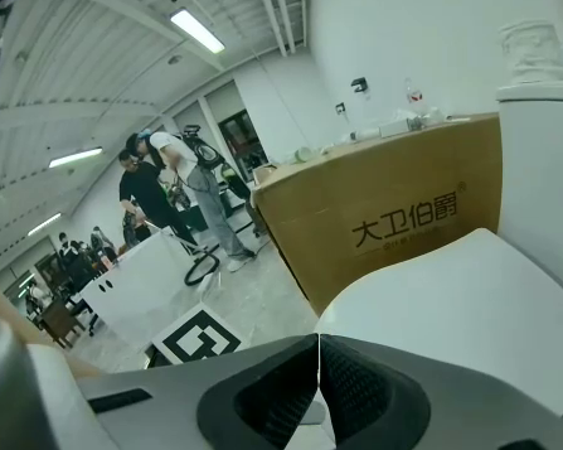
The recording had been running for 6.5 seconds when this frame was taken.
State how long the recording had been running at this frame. 6.5 seconds
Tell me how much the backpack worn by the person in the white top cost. Can't tell from the photo
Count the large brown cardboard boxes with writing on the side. There is one large brown cardboard box with writing on it.
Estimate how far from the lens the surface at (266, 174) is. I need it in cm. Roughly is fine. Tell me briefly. The surface at (266, 174) is at a depth of 282 centimeters.
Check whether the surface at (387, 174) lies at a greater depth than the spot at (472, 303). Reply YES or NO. YES
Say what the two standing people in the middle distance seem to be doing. Leaning over to look at or handle something
